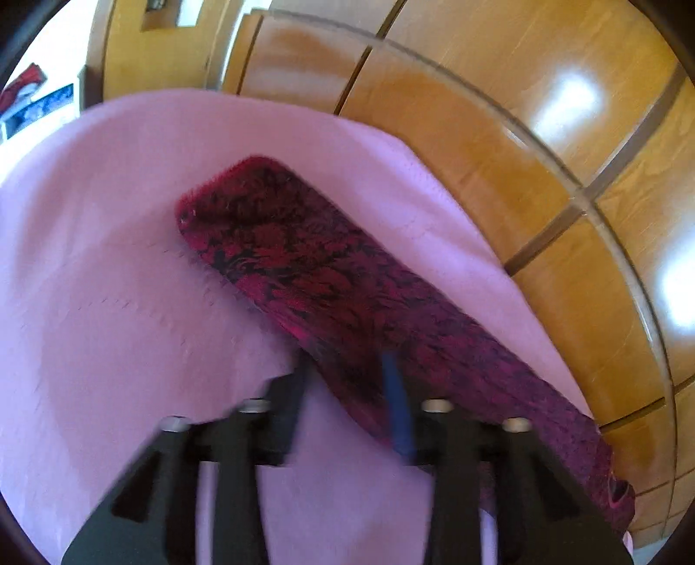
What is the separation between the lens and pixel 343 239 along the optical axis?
0.577 feet

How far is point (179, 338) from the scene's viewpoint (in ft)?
0.358

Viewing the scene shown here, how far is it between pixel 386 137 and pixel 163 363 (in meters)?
0.393

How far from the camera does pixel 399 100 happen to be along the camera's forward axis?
34.1 cm

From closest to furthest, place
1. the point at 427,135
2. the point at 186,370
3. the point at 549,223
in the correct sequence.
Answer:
the point at 186,370
the point at 549,223
the point at 427,135

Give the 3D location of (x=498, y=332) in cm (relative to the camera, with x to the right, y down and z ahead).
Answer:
(14.2, 4.1, 22.1)

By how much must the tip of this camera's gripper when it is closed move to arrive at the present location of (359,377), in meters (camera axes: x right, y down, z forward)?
(0.006, 0.009, -0.002)

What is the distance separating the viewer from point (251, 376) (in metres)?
0.117

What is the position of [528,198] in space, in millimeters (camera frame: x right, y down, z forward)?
(244, -121, 286)

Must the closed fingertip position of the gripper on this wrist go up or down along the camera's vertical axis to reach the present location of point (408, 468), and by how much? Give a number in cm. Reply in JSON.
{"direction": "down", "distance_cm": 6.3}

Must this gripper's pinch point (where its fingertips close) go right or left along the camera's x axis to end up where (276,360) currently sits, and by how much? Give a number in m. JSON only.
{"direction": "left", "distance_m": 0.035}

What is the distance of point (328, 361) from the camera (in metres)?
0.124

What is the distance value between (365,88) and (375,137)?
12.6cm

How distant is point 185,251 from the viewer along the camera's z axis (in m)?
0.132

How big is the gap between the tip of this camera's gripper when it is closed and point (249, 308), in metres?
0.056

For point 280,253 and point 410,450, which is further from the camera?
point 280,253

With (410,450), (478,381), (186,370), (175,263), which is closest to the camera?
(410,450)

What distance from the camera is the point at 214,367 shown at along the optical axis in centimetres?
11.1

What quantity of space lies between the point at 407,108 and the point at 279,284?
36.8 centimetres

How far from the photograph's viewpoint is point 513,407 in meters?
0.159

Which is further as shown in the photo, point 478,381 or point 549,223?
point 549,223

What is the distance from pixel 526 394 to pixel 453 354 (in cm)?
8.7

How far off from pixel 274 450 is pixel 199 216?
0.407 feet

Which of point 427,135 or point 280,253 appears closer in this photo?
point 280,253

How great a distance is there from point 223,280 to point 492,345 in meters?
0.194

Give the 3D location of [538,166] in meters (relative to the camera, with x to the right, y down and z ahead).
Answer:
(0.250, -0.159, 0.257)

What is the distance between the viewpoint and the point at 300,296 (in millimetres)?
137
